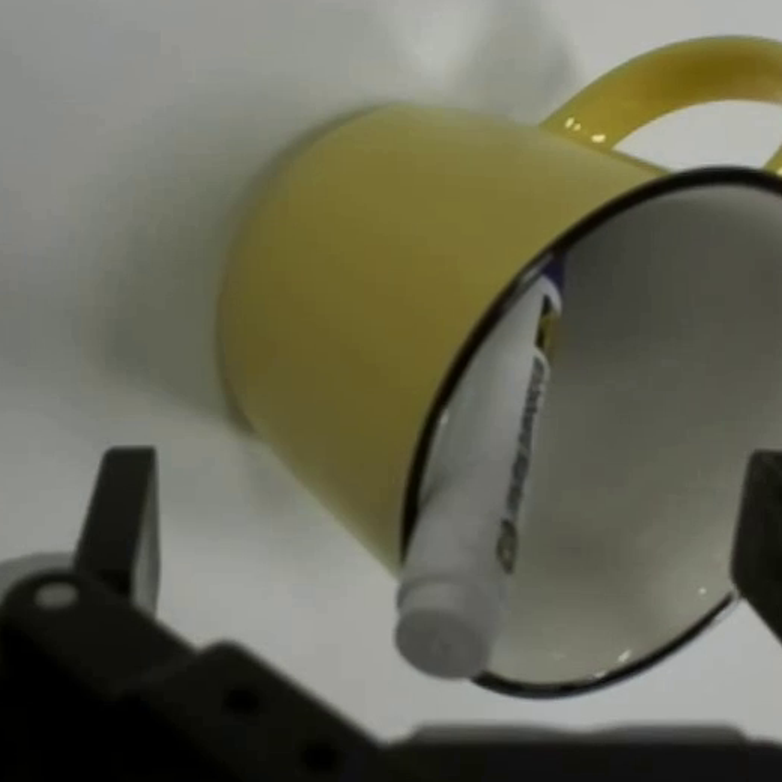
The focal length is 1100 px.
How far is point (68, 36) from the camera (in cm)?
20.0
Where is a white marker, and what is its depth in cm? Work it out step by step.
Pixel: (483, 460)
Edge pixels: (434, 676), (518, 283)
Size in the image = √((518 - 434)² + (676 - 283)²) = 402 px
Real size ≈ 5.5 cm
Depth = focal length · real size / size in the image = 1100 · 5.5 / 402 = 15.0 cm
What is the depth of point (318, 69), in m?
0.22
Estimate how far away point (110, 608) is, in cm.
11.5
